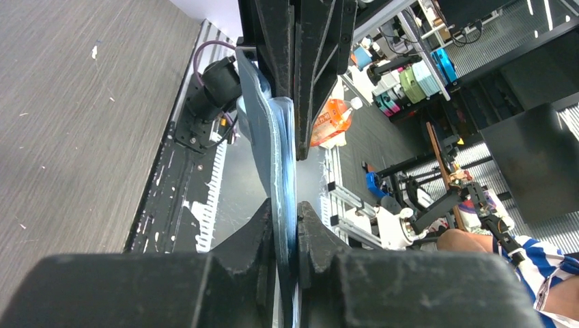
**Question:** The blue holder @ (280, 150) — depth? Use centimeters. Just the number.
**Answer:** 11.2

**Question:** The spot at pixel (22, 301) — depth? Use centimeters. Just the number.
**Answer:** 3.1

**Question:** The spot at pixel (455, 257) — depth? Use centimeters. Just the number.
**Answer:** 3.4

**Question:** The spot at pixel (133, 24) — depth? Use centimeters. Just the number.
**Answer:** 58.4

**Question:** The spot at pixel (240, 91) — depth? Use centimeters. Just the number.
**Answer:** 53.7

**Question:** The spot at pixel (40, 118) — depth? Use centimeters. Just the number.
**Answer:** 39.7

